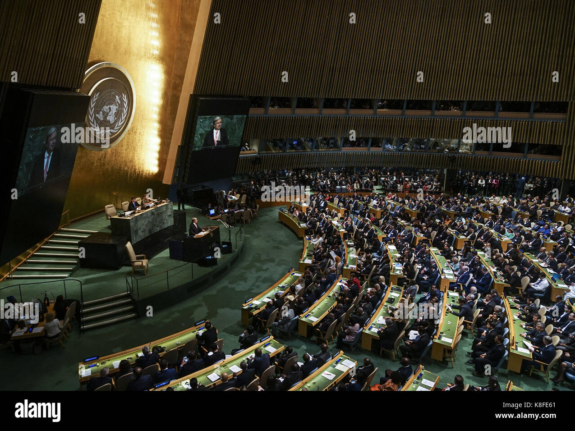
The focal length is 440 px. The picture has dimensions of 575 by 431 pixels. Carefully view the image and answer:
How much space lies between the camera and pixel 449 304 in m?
10.6

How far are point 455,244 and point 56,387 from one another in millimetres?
13236

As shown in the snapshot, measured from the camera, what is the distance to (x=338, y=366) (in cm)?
813

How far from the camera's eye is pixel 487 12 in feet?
70.6

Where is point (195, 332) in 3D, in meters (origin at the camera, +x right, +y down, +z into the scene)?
(-1.96, 2.48, 9.42)

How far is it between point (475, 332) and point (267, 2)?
15756 mm

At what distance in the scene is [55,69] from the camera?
11.2 m

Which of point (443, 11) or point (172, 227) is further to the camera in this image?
point (443, 11)

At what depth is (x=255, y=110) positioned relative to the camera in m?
22.0

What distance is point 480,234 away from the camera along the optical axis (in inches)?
629

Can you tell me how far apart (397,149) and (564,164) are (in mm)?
8515

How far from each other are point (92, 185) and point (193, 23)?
7474 millimetres

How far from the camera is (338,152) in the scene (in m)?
25.7

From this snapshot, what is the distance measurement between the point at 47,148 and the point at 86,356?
5.30 m

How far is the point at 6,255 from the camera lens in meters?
10.7

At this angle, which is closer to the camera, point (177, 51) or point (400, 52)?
point (177, 51)

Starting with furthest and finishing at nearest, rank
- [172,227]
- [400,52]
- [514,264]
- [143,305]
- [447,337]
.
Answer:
[400,52] → [172,227] → [514,264] → [143,305] → [447,337]

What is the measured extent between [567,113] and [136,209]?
20.7 metres

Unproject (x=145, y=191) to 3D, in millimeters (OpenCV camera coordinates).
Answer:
(-5790, -965, 18036)

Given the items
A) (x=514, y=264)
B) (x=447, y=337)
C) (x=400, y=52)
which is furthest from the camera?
(x=400, y=52)

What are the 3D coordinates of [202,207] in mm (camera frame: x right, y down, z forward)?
(-3765, -348, 19561)

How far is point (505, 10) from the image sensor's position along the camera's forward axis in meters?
21.3

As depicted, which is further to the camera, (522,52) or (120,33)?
(522,52)
